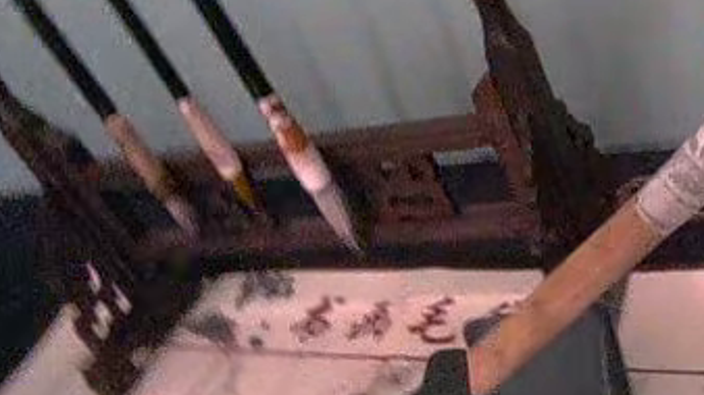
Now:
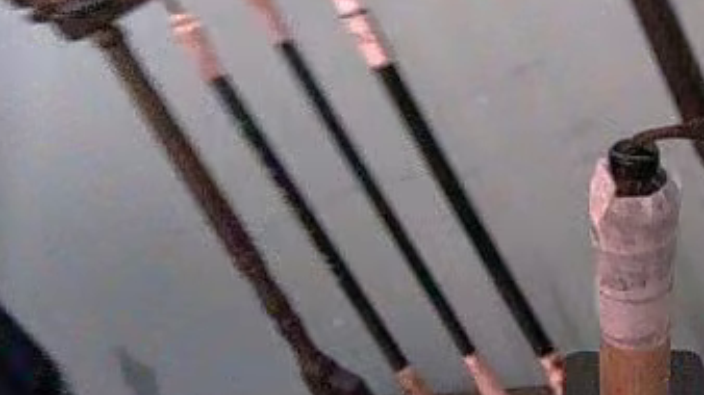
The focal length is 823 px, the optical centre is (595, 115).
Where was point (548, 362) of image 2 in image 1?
[267, 107]
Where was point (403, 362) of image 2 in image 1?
[111, 111]
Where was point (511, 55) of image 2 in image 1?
out of view
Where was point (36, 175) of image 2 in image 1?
out of view
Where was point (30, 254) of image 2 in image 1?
out of view
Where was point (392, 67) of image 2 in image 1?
out of view
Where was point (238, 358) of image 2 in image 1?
out of view
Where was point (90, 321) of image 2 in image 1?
out of view
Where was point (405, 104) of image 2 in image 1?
out of view
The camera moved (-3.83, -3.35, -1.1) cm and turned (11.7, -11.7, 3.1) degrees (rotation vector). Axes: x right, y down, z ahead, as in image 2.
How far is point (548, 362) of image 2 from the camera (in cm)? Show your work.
In image 1: (267, 107)
Lens distortion: small
With the camera's turn undone = (267, 107) rotated by (-11.7, 11.7, -3.1) degrees = (450, 286)
Parallax in x = 450 - 548 = -98 px
Pixels from centre = 450 - 595 = -145 px
Depth = (focal length * move right - pixels from centre * move ahead) / parallax = (823 * (-3.83) - (-145) * (-1.1)) / (-98) = (-3152.09 - 159.5) / (-98) = -3311.59 / (-98) = 33.8 cm
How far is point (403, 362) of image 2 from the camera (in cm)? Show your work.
In image 1: (111, 111)
Lens distortion: small
With the camera's turn undone = (111, 111) rotated by (-11.7, 11.7, -3.1) degrees = (313, 295)
Parallax in x = 313 - 403 = -90 px
Pixels from centre = 313 - 595 = -282 px
Depth = (focal length * move right - pixels from centre * move ahead) / parallax = (823 * (-3.83) - (-282) * (-1.1)) / (-90) = (-3152.09 - 310.2) / (-90) = -3462.29 / (-90) = 38.5 cm
